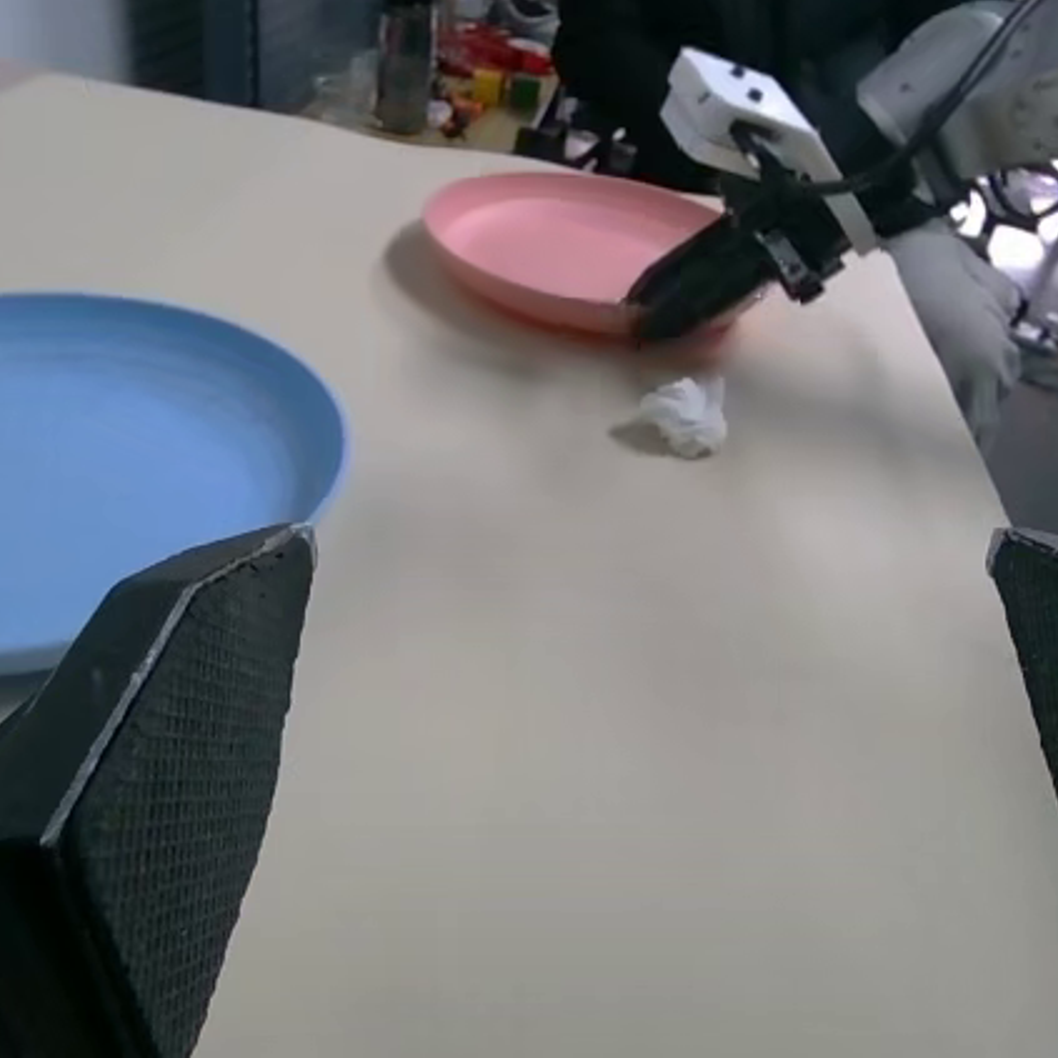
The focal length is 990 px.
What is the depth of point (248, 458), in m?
0.338
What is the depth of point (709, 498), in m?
0.381
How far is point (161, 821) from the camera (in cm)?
6.8
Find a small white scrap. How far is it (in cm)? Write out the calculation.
Location: (679, 408)
Opposite edges: (634, 418), (724, 418)
Apparent size = 724 − 634 = 90 px
True size ≈ 3.8 cm
Depth = focal length × true size / apparent size = 990 × 3.8 / 90 = 41.8 cm
